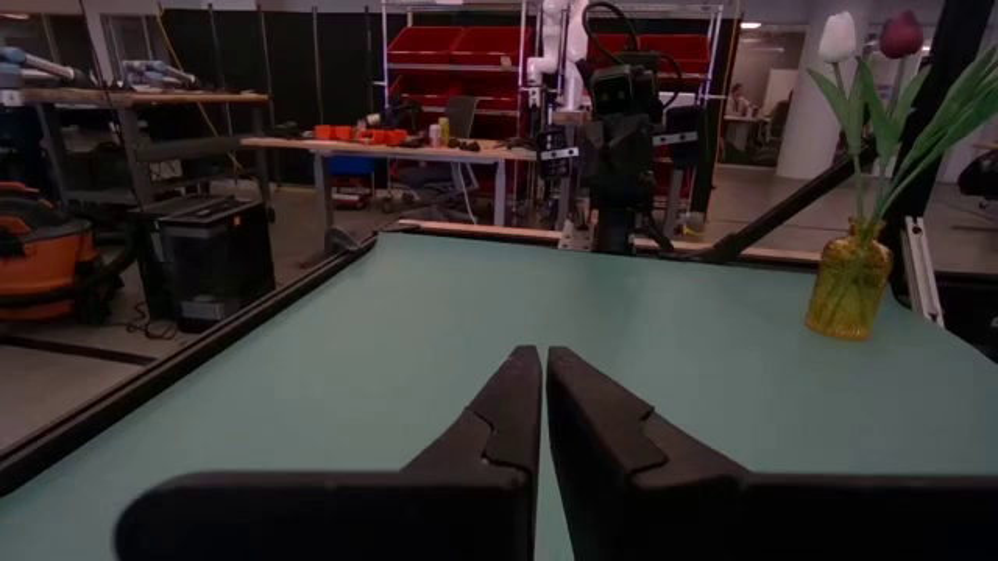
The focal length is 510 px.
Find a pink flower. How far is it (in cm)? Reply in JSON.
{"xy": [902, 38], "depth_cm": 50.8}
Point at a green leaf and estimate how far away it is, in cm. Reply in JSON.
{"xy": [884, 131], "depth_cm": 50.8}
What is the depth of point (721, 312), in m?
0.583
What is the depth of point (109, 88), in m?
3.253
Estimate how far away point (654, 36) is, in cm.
424.6
